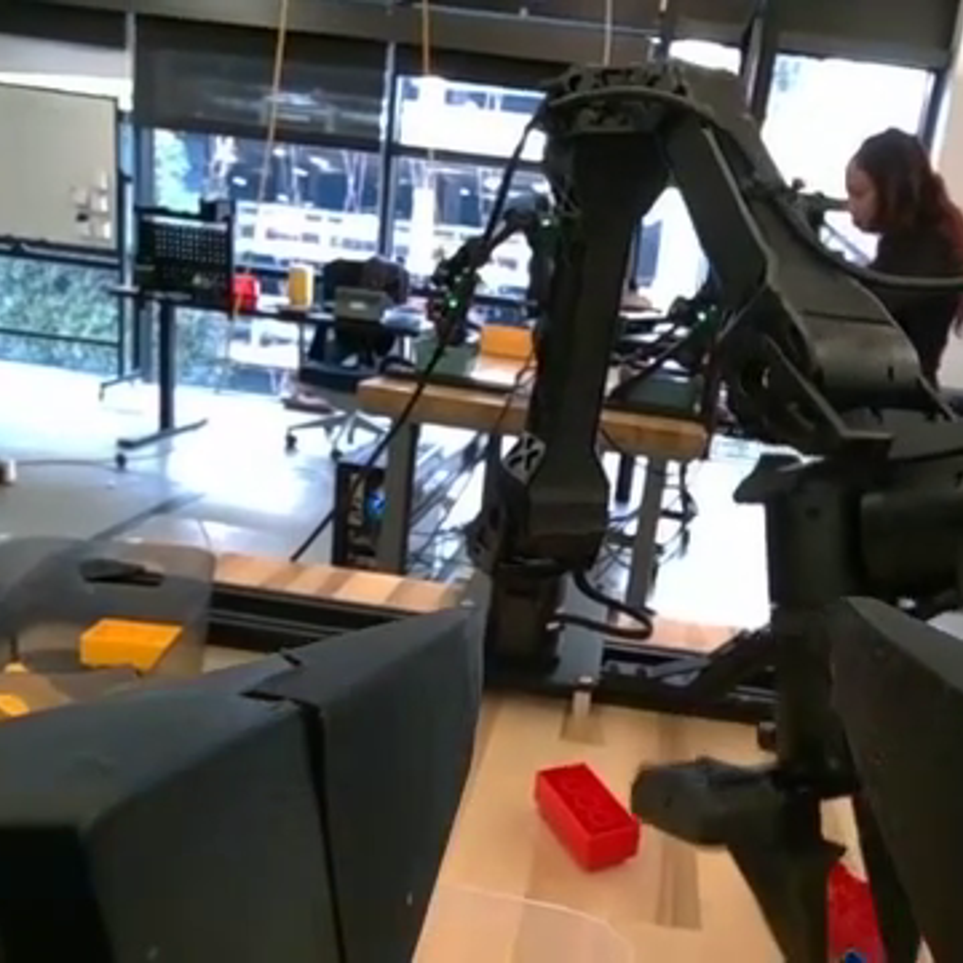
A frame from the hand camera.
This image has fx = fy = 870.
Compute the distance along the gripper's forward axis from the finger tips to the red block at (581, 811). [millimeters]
291
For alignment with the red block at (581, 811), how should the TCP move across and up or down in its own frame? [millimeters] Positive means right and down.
(-8, 275)
